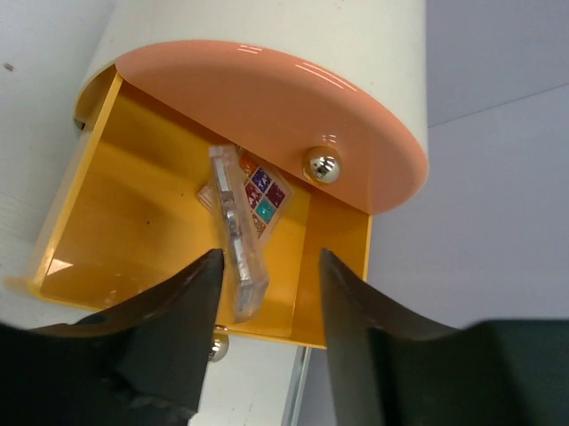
proximity winner the spot at pixel x=44, y=161 vs the pulled-out yellow drawer near x=133, y=213	The pulled-out yellow drawer near x=133, y=213
farther from viewpoint the multicoloured palette near x=262, y=200 vs the spot at pixel x=526, y=44	The spot at pixel x=526, y=44
line length the multicoloured palette near x=262, y=200 to the pulled-out yellow drawer near x=133, y=213	105 millimeters
additional distance the spot at pixel x=543, y=98 beyond the spot at pixel x=52, y=83	131 millimeters
farther from camera (the spot at pixel x=62, y=161 vs the spot at pixel x=409, y=256)	The spot at pixel x=409, y=256
depth to the spot at pixel x=534, y=233	370 millimeters
d(the spot at pixel x=62, y=161, the spot at pixel x=52, y=83)	67 millimeters
